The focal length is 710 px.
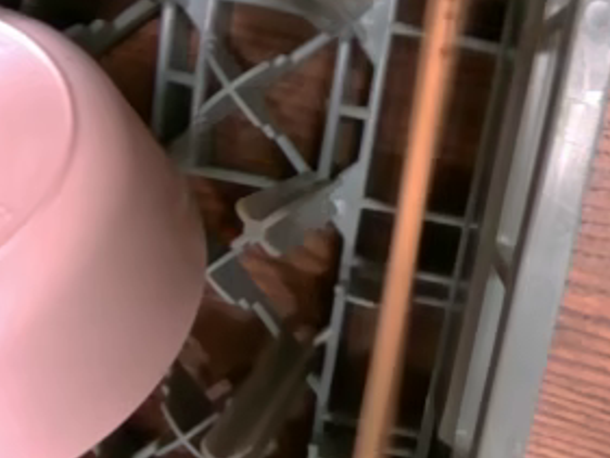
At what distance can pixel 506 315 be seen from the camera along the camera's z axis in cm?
13.1

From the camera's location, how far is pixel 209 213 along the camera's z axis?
235 millimetres

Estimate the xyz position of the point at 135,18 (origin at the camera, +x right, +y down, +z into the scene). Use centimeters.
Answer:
(-4.8, -6.2, 22.7)

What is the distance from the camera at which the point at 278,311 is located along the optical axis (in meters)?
0.239

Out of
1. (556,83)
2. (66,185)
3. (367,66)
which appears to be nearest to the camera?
(556,83)

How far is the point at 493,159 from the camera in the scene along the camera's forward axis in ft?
0.705

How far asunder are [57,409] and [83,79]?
6.8cm

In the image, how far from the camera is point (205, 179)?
0.232 metres

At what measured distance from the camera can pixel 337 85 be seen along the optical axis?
0.707ft

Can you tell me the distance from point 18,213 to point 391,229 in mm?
116

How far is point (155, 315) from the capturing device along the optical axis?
0.166 meters

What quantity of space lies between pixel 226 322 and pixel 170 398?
0.030 metres

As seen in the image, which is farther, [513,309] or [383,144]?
[383,144]

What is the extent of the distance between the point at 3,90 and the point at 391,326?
130mm

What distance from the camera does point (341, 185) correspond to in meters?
0.218

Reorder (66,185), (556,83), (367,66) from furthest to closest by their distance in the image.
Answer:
(367,66)
(66,185)
(556,83)

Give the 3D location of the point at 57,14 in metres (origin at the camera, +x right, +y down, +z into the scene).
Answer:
(-0.071, -0.063, 0.232)

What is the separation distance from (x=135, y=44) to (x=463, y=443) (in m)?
0.158

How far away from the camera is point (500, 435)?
0.441 feet

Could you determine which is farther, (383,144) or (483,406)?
(383,144)

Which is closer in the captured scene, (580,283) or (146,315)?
(146,315)

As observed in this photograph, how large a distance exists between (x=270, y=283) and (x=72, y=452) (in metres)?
0.094

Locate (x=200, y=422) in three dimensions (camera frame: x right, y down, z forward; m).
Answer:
(-0.033, 0.063, 0.238)
